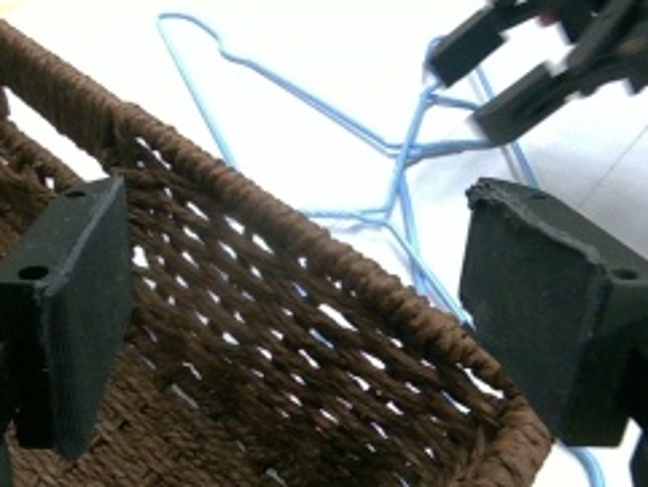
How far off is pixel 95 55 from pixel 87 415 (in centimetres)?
36.8

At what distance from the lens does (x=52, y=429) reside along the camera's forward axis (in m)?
0.076

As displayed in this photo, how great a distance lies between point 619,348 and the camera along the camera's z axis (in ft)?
0.276

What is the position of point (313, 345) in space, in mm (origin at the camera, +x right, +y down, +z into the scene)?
(-4, 30, 167)

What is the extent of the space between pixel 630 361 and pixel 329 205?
25.4 cm

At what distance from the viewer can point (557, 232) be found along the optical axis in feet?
0.308

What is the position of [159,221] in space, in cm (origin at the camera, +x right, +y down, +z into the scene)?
(-5.5, -0.7, 19.1)

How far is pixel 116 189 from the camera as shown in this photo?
10.1 cm

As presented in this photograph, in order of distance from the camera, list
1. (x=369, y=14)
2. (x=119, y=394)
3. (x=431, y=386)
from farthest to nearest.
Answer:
(x=369, y=14), (x=119, y=394), (x=431, y=386)

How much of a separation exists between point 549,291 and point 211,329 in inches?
5.04

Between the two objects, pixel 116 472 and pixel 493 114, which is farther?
pixel 493 114

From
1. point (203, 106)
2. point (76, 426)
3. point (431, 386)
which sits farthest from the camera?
point (203, 106)

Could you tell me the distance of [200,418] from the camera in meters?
0.227

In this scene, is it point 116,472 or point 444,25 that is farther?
point 444,25

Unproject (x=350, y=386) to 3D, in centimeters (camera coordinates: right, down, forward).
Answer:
(0.7, 4.0, 16.4)

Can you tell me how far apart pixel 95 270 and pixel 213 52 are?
0.367 metres

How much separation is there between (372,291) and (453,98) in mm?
323

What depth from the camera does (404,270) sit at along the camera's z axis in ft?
1.016

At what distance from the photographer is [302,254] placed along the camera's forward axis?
154mm

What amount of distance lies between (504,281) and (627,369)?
0.084ft

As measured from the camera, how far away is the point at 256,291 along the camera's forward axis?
6.87 inches

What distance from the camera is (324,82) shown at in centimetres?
41.9

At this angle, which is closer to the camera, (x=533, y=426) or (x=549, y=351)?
(x=549, y=351)
